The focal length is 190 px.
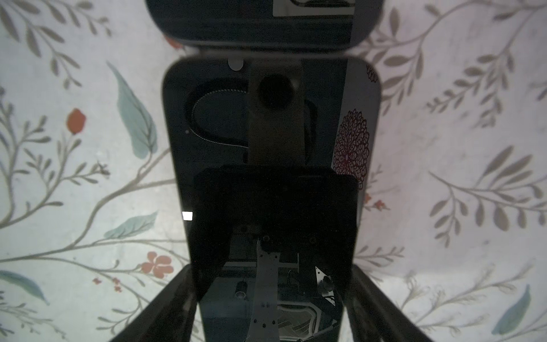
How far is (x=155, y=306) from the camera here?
0.066 meters

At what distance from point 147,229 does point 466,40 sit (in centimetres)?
14.5

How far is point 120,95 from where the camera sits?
7.1 cm

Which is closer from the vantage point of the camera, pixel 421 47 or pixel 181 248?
pixel 421 47

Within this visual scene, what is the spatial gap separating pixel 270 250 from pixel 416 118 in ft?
0.249

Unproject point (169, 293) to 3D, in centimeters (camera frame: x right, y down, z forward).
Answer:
(-3.9, 4.5, 7.2)

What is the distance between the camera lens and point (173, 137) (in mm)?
75

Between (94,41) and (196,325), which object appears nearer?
(94,41)

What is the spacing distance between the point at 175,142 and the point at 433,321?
161 mm

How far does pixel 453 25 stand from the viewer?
64 mm

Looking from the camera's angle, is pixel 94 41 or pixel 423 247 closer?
pixel 94 41

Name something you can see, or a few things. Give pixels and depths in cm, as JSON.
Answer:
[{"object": "phone", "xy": [266, 142], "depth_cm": 7.3}]

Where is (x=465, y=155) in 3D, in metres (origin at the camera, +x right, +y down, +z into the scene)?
(0.079, -0.004, 0.078)

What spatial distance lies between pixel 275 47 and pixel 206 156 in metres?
0.045

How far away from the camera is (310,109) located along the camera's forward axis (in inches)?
2.79

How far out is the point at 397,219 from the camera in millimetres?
87

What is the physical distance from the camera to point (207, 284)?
8.8 centimetres

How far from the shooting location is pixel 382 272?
97mm
